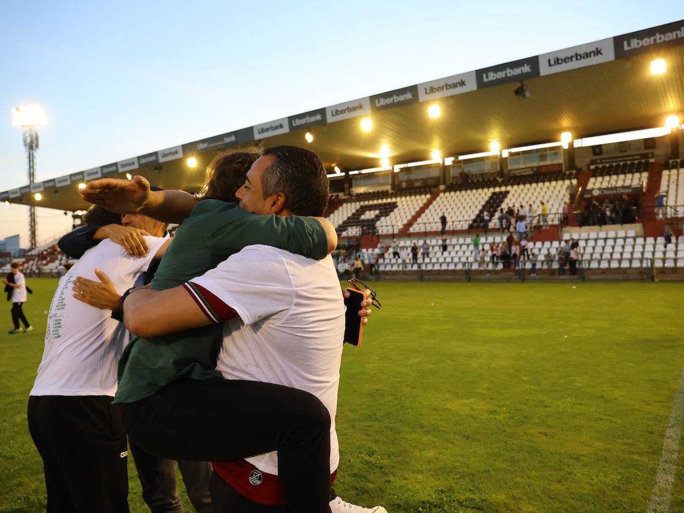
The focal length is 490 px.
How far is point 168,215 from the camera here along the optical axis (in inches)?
75.5

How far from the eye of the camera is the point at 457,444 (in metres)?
3.79

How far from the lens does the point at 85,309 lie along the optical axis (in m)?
2.10

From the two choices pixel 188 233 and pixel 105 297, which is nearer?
pixel 188 233

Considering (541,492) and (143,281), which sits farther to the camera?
(541,492)

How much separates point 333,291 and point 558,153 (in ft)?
120

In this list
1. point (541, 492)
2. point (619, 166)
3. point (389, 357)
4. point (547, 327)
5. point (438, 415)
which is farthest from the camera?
point (619, 166)

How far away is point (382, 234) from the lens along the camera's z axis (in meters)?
31.4

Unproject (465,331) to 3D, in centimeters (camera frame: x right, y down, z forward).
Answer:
(221, 135, 886)

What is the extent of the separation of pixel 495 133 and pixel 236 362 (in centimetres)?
2938

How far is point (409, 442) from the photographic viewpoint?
3.85 meters

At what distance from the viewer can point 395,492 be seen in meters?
3.06

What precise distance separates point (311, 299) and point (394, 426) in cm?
319

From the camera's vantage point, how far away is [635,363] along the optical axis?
20.4 feet

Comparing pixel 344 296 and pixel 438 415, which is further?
pixel 438 415

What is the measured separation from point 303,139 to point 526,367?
22618 mm

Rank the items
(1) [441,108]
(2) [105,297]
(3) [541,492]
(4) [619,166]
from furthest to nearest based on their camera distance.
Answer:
(4) [619,166] > (1) [441,108] > (3) [541,492] > (2) [105,297]

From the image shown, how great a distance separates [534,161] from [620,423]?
33.9 m

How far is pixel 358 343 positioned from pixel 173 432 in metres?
0.77

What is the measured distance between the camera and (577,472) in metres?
3.27

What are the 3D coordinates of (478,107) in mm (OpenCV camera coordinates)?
(6271, -6859, 22670)

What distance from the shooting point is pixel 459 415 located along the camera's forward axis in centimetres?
444

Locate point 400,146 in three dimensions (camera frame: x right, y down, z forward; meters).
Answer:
(3.61, -6.85, 30.61)
